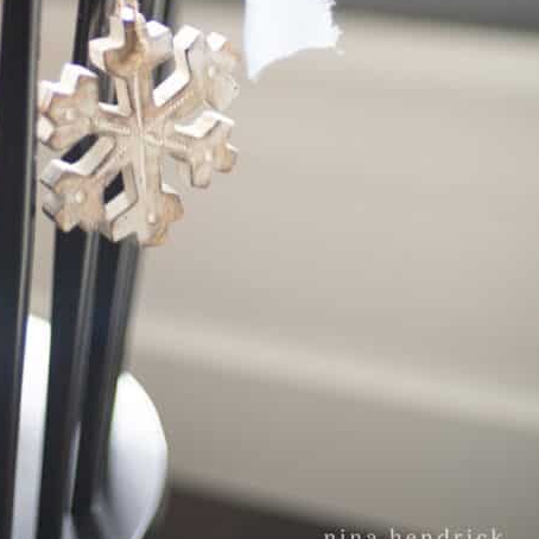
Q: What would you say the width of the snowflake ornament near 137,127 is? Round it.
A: roughly 9 cm
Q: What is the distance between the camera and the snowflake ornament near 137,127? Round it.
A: roughly 105 cm
